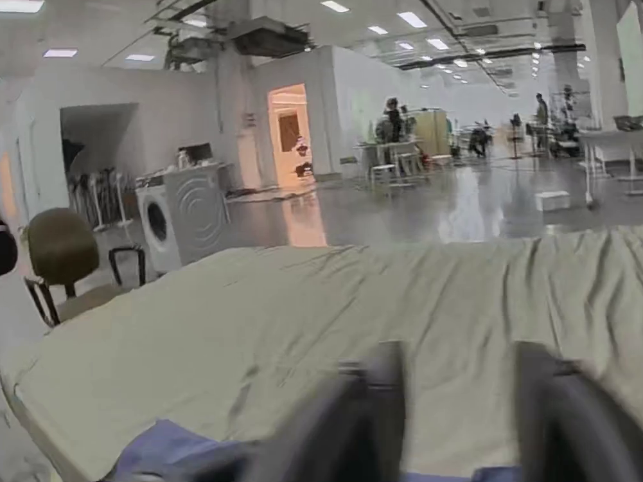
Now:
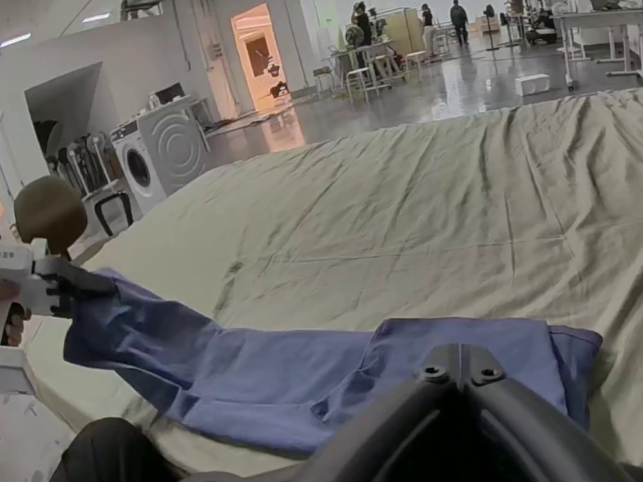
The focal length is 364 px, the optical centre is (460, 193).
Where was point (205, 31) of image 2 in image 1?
[242, 99]
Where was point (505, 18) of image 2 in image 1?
[530, 128]
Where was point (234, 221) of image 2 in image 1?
[252, 318]
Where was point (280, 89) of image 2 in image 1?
[305, 169]
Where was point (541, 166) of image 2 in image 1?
[561, 311]
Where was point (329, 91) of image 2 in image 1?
[353, 181]
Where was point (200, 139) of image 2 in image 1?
[221, 206]
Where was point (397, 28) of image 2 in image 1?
[425, 128]
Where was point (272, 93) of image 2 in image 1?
[297, 172]
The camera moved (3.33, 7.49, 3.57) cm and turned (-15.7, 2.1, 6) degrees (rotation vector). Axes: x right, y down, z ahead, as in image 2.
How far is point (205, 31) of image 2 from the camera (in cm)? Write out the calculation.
Same point in image 1: (242, 99)
Lens distortion: too large to triangulate
Depth by eye ≈ 617.2 cm
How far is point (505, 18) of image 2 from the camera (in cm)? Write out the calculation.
Same point in image 1: (530, 128)
Lens distortion: too large to triangulate
Depth by eye ≈ 691.4 cm
